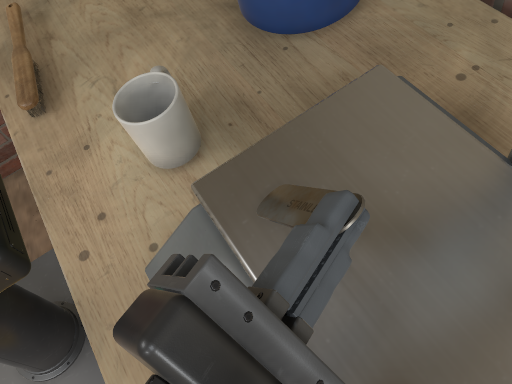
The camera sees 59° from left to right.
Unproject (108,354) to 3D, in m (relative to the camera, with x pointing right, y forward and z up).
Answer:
(-0.153, 0.470, -0.169)

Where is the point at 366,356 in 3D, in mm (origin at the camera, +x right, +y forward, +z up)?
(78, 320, -116)

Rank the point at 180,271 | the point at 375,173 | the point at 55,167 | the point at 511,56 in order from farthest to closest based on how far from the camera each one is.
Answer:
the point at 55,167
the point at 511,56
the point at 375,173
the point at 180,271

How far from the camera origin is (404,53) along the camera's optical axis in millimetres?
596

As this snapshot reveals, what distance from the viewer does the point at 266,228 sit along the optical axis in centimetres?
38.8

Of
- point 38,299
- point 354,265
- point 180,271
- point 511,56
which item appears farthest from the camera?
point 38,299

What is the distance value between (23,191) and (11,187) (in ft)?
0.223

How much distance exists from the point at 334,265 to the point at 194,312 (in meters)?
0.087

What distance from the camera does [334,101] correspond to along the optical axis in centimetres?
44.4

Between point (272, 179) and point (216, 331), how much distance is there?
0.241 metres

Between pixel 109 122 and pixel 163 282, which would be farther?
pixel 109 122

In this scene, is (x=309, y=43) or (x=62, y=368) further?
(x=62, y=368)

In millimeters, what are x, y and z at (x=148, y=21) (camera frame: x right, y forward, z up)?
(-177, 745, 281)

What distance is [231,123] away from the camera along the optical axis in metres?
0.596

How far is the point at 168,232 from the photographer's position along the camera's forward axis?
0.530 metres

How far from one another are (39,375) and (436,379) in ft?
3.525

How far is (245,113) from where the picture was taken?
23.61 inches

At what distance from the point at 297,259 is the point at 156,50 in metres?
0.569

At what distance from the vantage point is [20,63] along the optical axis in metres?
0.697

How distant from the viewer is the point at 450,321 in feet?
1.053

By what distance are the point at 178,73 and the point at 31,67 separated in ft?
0.759

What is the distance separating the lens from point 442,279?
337 mm
